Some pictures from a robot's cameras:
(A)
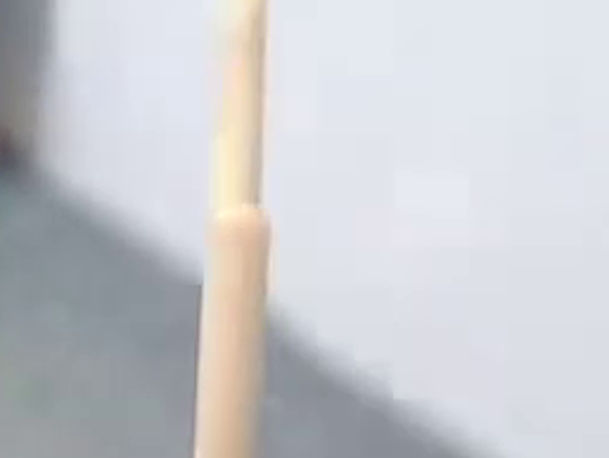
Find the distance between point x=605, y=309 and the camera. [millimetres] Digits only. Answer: 536
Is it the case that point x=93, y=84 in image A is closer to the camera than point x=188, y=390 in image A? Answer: no
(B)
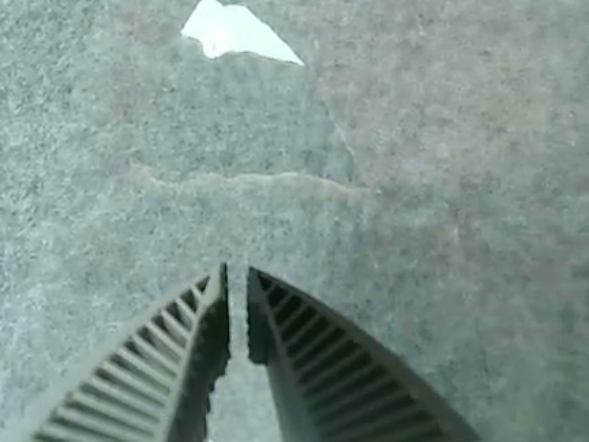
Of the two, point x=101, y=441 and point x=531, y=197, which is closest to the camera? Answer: point x=101, y=441
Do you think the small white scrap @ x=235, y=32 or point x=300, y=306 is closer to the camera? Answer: point x=300, y=306
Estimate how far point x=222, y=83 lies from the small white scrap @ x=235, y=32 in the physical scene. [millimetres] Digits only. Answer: 17
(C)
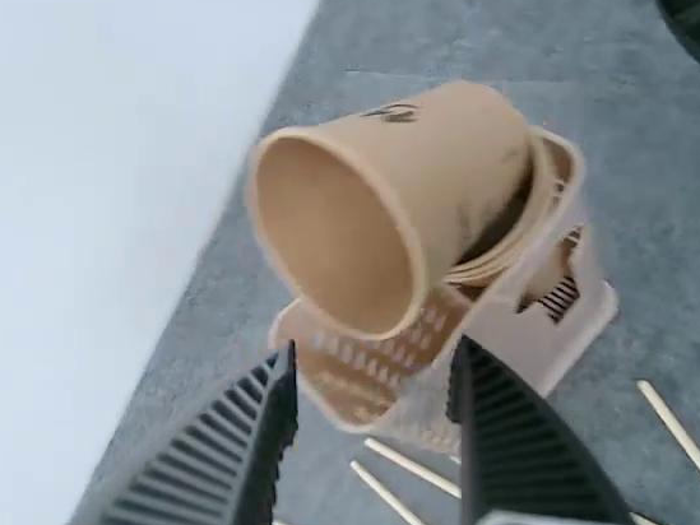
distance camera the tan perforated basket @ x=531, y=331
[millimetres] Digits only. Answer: 277
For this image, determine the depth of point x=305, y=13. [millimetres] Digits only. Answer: 603
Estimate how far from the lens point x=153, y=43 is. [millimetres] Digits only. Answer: 482
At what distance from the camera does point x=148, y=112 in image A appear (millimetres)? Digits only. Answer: 662
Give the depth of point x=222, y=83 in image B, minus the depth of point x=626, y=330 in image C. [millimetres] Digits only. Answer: -164
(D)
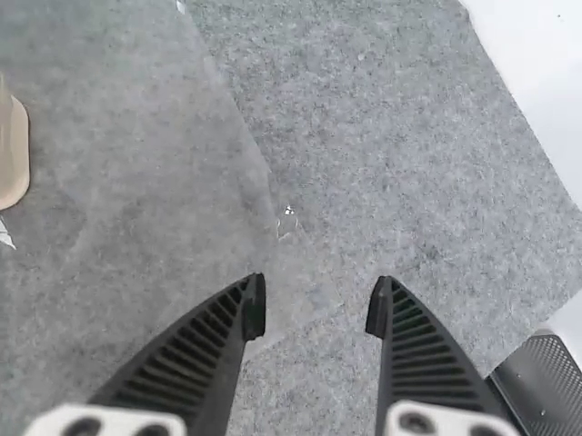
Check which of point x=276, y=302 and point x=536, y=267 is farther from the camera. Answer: point x=536, y=267
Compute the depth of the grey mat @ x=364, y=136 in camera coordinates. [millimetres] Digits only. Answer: 335
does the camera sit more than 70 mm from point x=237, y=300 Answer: yes
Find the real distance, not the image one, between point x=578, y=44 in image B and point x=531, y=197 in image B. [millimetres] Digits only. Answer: 43
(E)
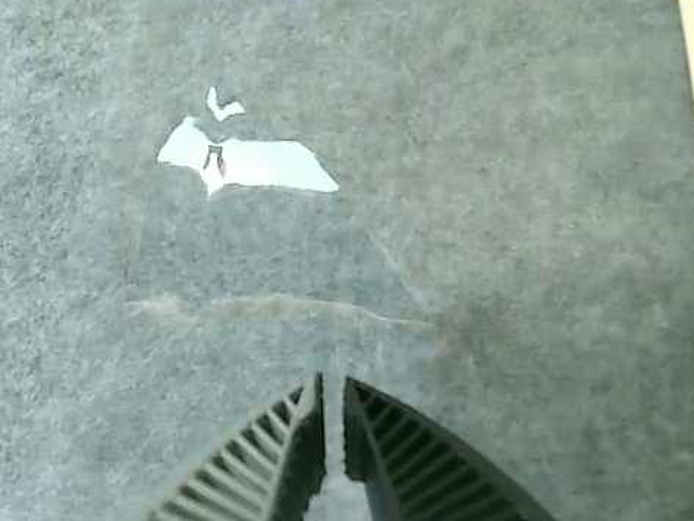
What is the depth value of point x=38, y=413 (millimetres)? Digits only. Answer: 197
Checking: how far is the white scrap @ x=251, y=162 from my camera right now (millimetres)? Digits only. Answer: 199
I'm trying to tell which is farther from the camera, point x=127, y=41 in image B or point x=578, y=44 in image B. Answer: point x=127, y=41 in image B
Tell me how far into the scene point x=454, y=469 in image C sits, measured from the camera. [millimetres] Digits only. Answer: 362
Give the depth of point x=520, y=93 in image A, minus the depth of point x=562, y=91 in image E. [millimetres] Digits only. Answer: 344
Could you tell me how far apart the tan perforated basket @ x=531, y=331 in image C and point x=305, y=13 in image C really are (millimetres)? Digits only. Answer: 458
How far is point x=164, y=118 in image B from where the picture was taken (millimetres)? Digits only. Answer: 190
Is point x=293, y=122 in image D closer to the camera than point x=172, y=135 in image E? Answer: no
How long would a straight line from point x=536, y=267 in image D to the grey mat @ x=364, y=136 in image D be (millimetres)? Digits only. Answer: 192
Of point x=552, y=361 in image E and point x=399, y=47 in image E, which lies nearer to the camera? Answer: point x=552, y=361 in image E
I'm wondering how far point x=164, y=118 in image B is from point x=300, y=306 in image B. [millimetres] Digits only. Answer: 95
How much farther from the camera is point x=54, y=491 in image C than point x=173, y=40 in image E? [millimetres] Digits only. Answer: 271
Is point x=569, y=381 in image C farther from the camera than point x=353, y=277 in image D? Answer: yes
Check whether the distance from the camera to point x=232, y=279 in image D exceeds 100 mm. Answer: yes
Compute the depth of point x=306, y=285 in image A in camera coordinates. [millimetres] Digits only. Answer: 638
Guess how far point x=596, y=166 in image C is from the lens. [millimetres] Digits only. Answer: 403
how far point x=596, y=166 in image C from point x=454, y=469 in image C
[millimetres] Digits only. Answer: 226
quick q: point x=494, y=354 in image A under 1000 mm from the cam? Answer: yes
